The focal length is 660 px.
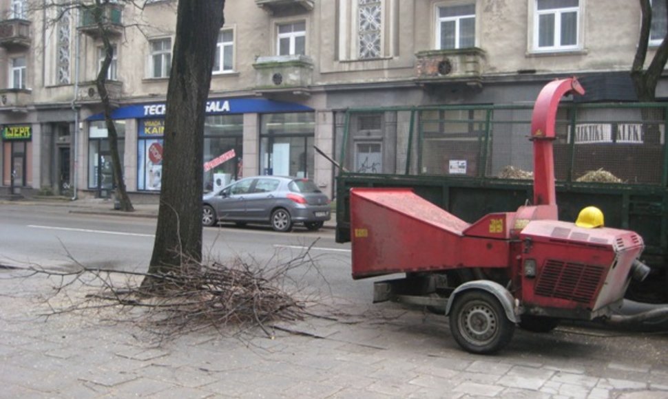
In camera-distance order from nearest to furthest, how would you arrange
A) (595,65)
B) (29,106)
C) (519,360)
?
(519,360) < (595,65) < (29,106)

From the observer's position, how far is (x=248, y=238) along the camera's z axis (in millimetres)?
16203

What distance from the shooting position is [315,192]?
18984mm

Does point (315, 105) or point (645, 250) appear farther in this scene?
point (315, 105)

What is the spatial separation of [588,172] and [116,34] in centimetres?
2678

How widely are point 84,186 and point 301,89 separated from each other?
13.6 metres

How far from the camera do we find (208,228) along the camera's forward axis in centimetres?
1897

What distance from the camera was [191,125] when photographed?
8242 millimetres

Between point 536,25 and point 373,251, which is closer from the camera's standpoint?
point 373,251

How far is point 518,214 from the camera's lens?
6.17 meters

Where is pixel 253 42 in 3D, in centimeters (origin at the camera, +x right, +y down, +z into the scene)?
(-321, -623, 2614)

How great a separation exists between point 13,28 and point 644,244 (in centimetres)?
3403

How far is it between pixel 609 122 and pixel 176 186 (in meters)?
5.07

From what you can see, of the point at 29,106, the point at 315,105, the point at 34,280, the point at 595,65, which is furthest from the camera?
the point at 29,106

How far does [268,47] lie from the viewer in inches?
1016

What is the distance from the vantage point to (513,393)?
498 cm

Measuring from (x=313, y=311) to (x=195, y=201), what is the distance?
2074 mm

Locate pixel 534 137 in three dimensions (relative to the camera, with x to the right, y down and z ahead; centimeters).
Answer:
(195, -60, 643)

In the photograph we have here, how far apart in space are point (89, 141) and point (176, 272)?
2603 cm

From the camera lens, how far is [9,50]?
34.6m

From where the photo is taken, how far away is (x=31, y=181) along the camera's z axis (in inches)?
1345

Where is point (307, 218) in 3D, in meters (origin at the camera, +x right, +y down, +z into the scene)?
(-0.73, 0.52, 18.22)

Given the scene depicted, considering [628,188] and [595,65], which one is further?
[595,65]
